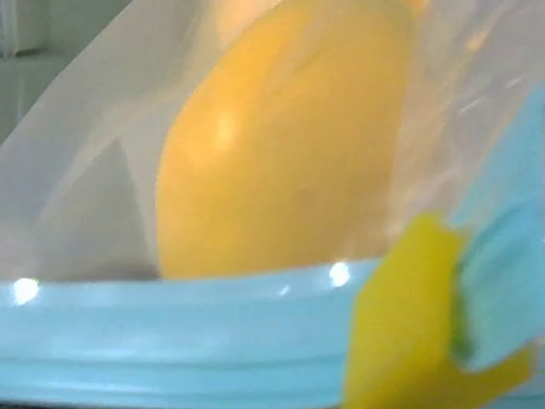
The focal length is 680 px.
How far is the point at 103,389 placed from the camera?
0.320 ft

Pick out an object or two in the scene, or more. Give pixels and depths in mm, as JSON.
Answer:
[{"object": "oblong fruit", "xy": [284, 184], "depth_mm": 111}]

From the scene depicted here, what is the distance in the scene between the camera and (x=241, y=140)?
113 mm

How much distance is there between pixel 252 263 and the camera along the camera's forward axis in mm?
109

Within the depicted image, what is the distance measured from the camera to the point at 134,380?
97 millimetres

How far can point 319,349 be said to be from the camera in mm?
89

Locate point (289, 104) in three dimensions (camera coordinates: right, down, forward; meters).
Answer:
(0.003, -0.017, 0.115)

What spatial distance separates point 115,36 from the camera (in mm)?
395

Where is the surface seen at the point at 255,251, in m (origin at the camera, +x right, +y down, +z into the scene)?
(-0.002, 0.008, 0.110)

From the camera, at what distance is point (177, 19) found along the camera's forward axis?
15.79 inches

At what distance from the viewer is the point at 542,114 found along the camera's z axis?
245mm
